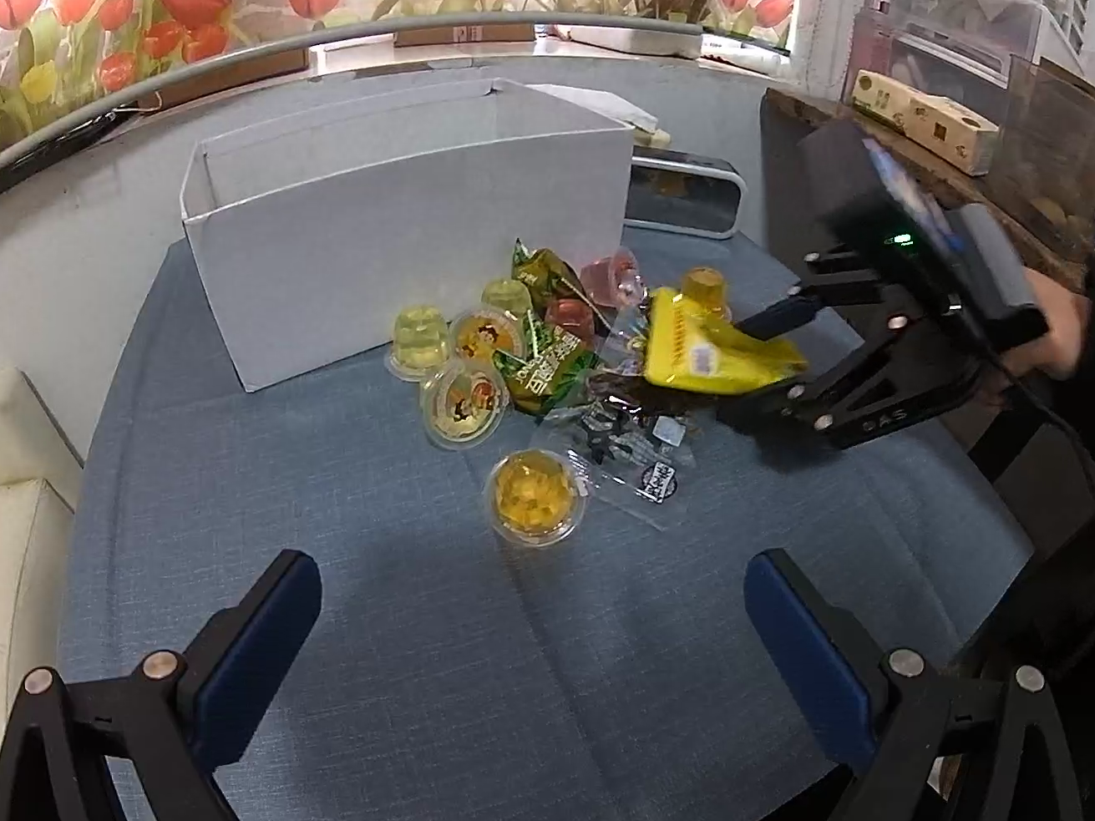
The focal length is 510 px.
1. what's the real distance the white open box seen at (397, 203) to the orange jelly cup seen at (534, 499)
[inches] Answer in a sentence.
Taking depth into account, the white open box seen at (397, 203) and the orange jelly cup seen at (534, 499) are 7 in apart.
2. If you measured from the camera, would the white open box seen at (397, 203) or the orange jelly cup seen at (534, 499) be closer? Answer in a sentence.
When the white open box seen at (397, 203) and the orange jelly cup seen at (534, 499) are compared by distance to the camera, the closer is the orange jelly cup.
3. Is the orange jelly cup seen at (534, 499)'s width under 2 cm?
no
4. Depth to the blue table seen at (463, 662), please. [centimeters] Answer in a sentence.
The blue table seen at (463, 662) appears at a camera distance of 19 cm.
